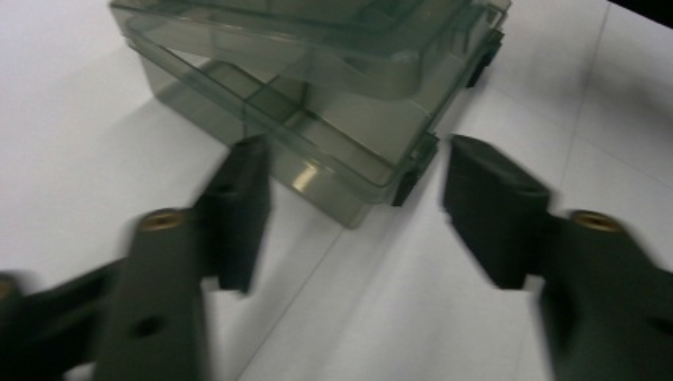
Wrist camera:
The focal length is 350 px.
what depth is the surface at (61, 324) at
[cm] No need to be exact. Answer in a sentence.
It's 6 centimeters away.
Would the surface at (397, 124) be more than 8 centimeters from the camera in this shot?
Yes
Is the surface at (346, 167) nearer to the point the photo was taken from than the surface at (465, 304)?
Yes
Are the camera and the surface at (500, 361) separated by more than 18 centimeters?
No
